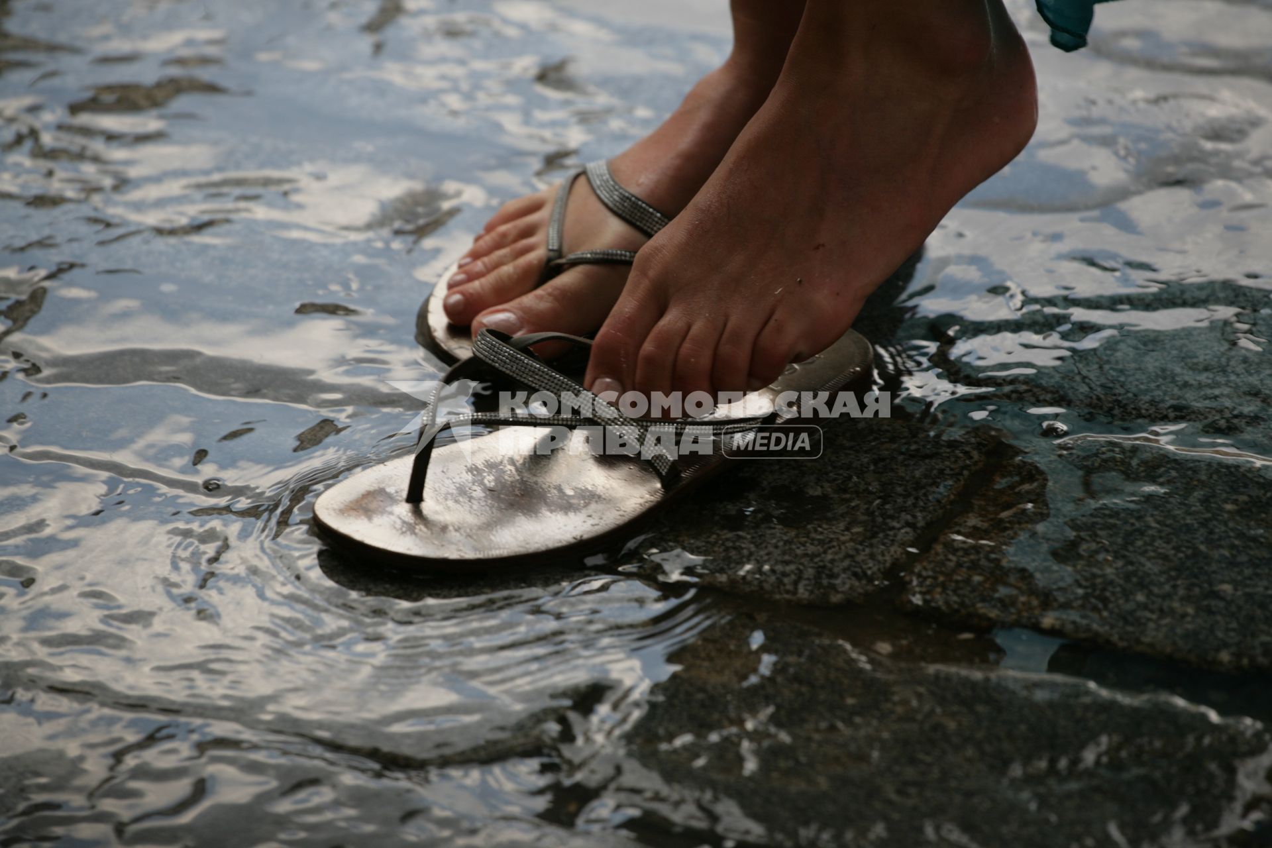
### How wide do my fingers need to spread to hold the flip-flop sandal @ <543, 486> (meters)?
0.092 m

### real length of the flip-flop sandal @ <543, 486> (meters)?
0.230 m

